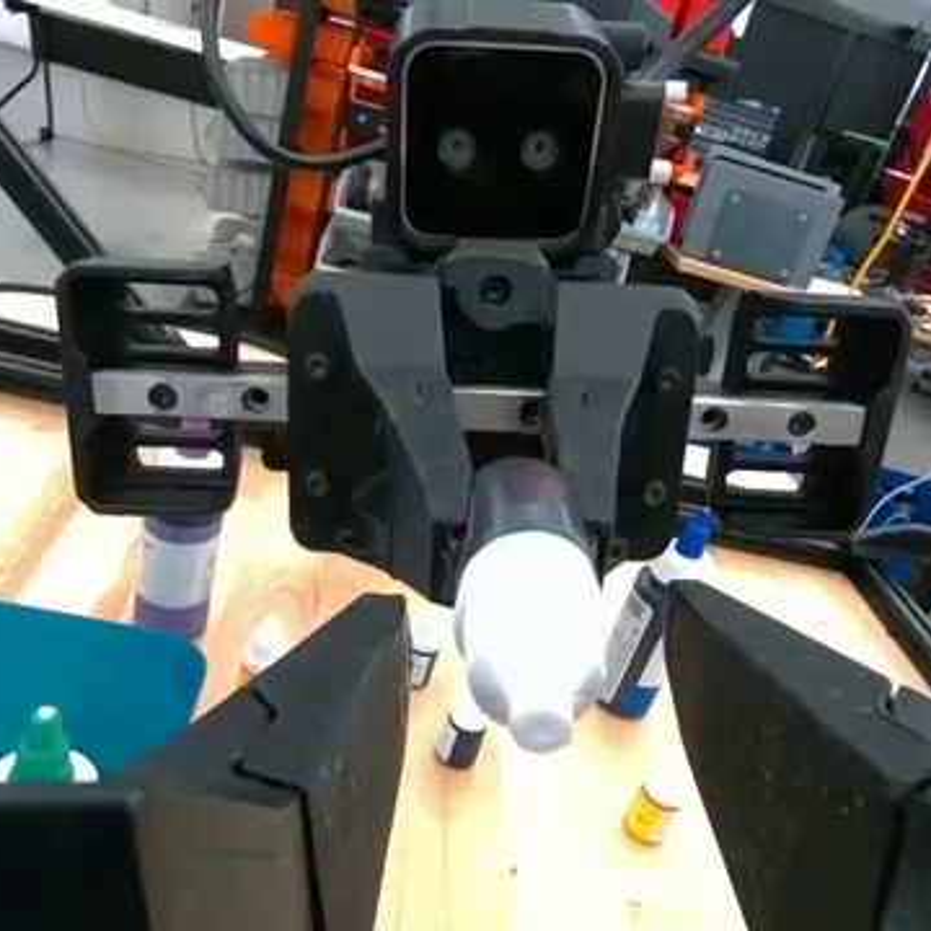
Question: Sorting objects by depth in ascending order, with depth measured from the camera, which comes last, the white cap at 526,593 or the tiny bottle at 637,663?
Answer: the tiny bottle

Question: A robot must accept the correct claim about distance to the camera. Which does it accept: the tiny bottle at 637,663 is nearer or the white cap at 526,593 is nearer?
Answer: the white cap is nearer

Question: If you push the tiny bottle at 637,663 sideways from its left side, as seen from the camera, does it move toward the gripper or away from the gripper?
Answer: away from the gripper

